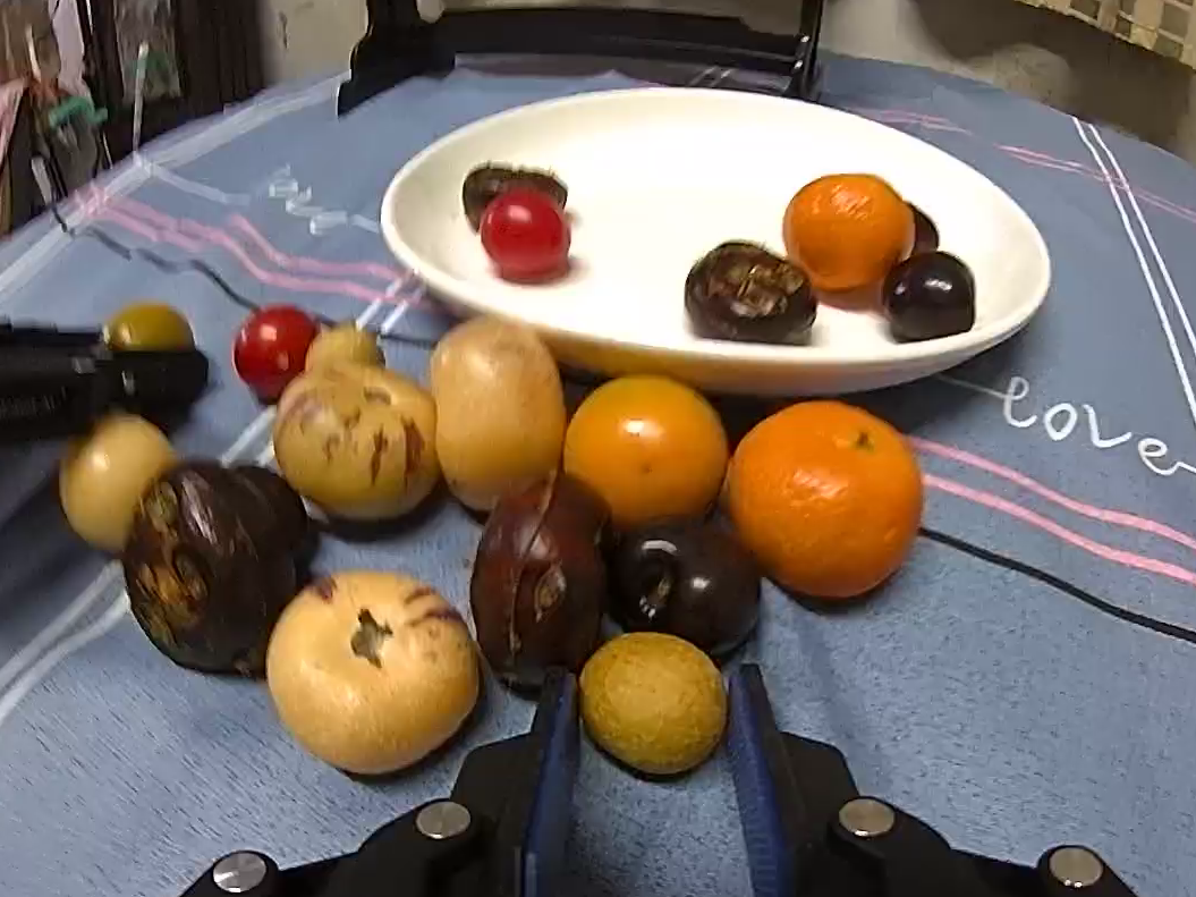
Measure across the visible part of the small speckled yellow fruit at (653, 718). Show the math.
Actual size ≈ 2.7 cm
Edge pixels: (653, 632), (653, 779)
Size in the image = 779 - 632 = 147 px
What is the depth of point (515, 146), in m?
0.296
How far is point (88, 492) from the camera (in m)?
0.135
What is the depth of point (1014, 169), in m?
0.345
